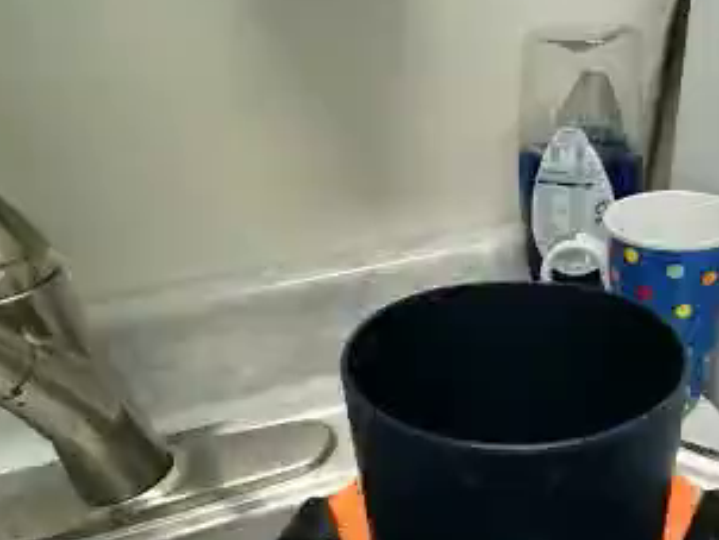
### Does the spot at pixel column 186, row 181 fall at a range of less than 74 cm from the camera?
Yes

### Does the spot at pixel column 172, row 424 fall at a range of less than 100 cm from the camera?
Yes

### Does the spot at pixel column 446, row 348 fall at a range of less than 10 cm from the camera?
No

